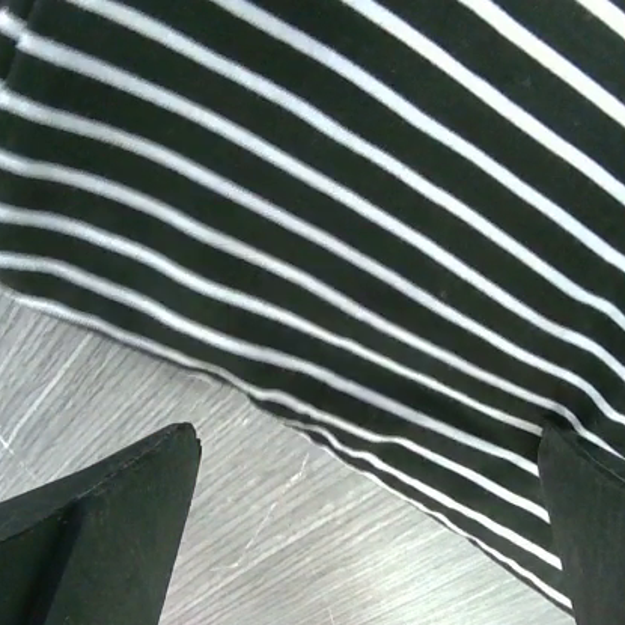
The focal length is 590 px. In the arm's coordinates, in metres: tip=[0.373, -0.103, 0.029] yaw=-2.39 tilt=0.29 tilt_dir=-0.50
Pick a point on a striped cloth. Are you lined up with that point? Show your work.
Striped cloth: pixel (448, 226)
Going straight down, the gripper lands at: (366, 432)
Offset right in the image ~ 0.018 m
Offset up in the image ~ 0.056 m
Image right, in the arm's axes = (cos(yaw), sin(yaw)) = (cos(-2.39), sin(-2.39)) = (-0.731, -0.683)
Image up, in the arm's axes = (-sin(yaw), cos(yaw)) = (0.683, -0.731)
Move = offset right * image right + offset up * image up = 0.018 * (-0.731, -0.683) + 0.056 * (0.683, -0.731) = (0.025, -0.053) m
Goal = tip + move = (0.373, -0.103) + (0.025, -0.053) = (0.398, -0.156) m
Distance to move = sqrt(0.025**2 + (-0.053)**2) = 0.059 m
Lined up (within 0.02 m)? 0.059 >= 0.02, so no
